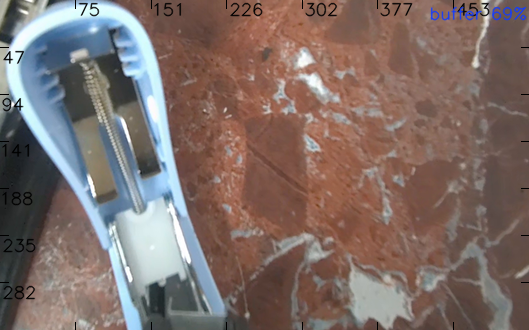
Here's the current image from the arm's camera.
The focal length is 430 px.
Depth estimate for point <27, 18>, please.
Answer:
9.3 cm
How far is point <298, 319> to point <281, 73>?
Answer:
6.8 cm
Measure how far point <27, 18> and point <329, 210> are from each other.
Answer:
10.0 cm
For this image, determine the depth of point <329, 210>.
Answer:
14.0 cm
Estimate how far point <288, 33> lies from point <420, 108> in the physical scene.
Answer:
4.9 cm
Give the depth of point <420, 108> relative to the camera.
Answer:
14.8 cm
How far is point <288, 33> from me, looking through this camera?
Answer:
13.7 cm
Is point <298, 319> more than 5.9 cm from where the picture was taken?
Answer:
yes
